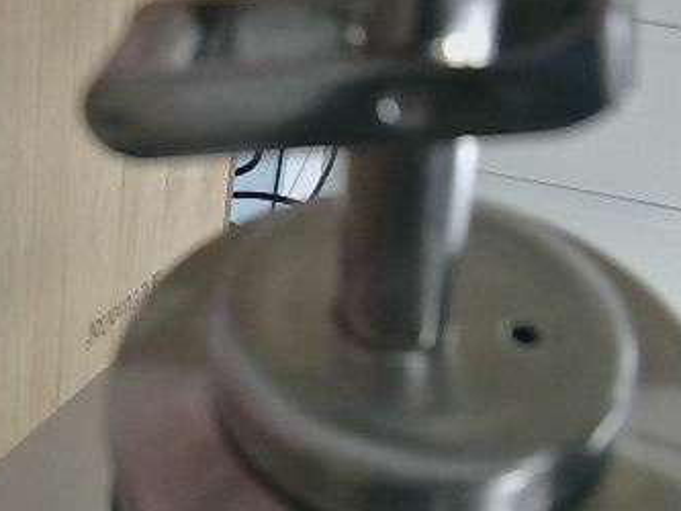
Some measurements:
[INFO] farthest of point x=225, y=332 and point x=362, y=99: point x=225, y=332
[INFO] point x=154, y=62 distance from viewpoint: 11 centimeters
[INFO] Distance (point x=150, y=203, point x=154, y=62): 30 centimeters
[INFO] real distance point x=270, y=48 to point x=438, y=311: 4 centimeters
[INFO] range to point x=150, y=203: 40 centimeters
[INFO] farthest of point x=270, y=48 and point x=50, y=405: point x=50, y=405
